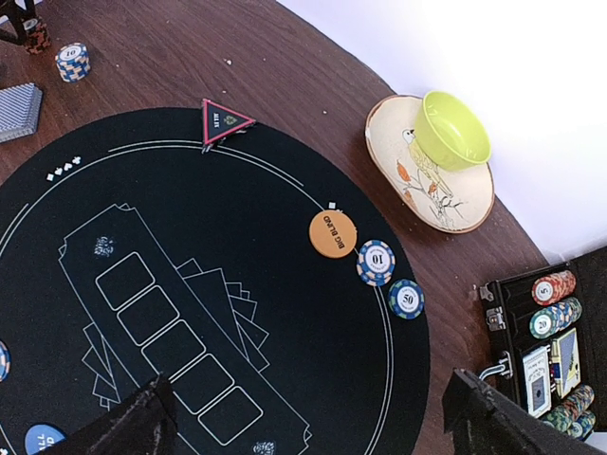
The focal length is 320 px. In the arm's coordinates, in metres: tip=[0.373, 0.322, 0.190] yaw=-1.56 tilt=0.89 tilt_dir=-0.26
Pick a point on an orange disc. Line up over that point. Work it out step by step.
Orange disc: at (332, 227)
Going straight down, the gripper lands at: (248, 375)
Offset right in the image ≈ 0.074 m
Offset up in the image ≈ 0.138 m
Image right, in the arm's axes = (cos(yaw), sin(yaw)) = (cos(-1.56), sin(-1.56)) = (0.011, -1.000)
Image up, in the arm's axes = (-sin(yaw), cos(yaw)) = (1.000, 0.011)
Move = offset right * image right + offset up * image up = 0.074 * (0.011, -1.000) + 0.138 * (1.000, 0.011) = (0.139, -0.072) m
New position = tip + move = (0.373, 0.322) + (0.139, -0.072) = (0.512, 0.250) m
Distance to move = sqrt(0.139^2 + (-0.072)^2) = 0.157 m
Lined up before the move (within 0.02 m)? 0.157 >= 0.02, so no
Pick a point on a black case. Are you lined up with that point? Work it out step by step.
Black case: at (498, 298)
Going straight down, the gripper lands at: (248, 375)
Offset right in the image ≈ 0.272 m
Offset up in the image ≈ 0.065 m
Image right, in the arm's axes = (cos(yaw), sin(yaw)) = (cos(-1.56), sin(-1.56)) = (0.011, -1.000)
Image up, in the arm's axes = (-sin(yaw), cos(yaw)) = (1.000, 0.011)
Move = offset right * image right + offset up * image up = 0.272 * (0.011, -1.000) + 0.065 * (1.000, 0.011) = (0.068, -0.271) m
New position = tip + move = (0.373, 0.322) + (0.068, -0.271) = (0.441, 0.051) m
Distance to move = sqrt(0.068^2 + (-0.271)^2) = 0.279 m
Lined up (within 0.02 m)? 0.279 >= 0.02, so no
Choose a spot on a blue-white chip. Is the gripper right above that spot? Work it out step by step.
Blue-white chip: at (405, 299)
Going straight down, the gripper lands at: (248, 375)
Offset right in the image ≈ 0.151 m
Offset up in the image ≈ 0.070 m
Image right, in the arm's axes = (cos(yaw), sin(yaw)) = (cos(-1.56), sin(-1.56)) = (0.011, -1.000)
Image up, in the arm's axes = (-sin(yaw), cos(yaw)) = (1.000, 0.011)
Move = offset right * image right + offset up * image up = 0.151 * (0.011, -1.000) + 0.070 * (1.000, 0.011) = (0.072, -0.150) m
New position = tip + move = (0.373, 0.322) + (0.072, -0.150) = (0.445, 0.172) m
Distance to move = sqrt(0.072^2 + (-0.150)^2) = 0.166 m
Lined up (within 0.02 m)? 0.166 >= 0.02, so no
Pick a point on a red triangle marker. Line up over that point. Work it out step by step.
Red triangle marker: at (222, 122)
Going straight down, the gripper lands at: (248, 375)
Offset right in the image ≈ -0.043 m
Offset up in the image ≈ 0.236 m
Image right, in the arm's axes = (cos(yaw), sin(yaw)) = (cos(-1.56), sin(-1.56)) = (0.011, -1.000)
Image up, in the arm's axes = (-sin(yaw), cos(yaw)) = (1.000, 0.011)
Move = offset right * image right + offset up * image up = -0.043 * (0.011, -1.000) + 0.236 * (1.000, 0.011) = (0.236, 0.046) m
New position = tip + move = (0.373, 0.322) + (0.236, 0.046) = (0.609, 0.368) m
Distance to move = sqrt(0.236^2 + 0.046^2) = 0.240 m
Lined up before the move (within 0.02 m)? 0.240 >= 0.02, so no
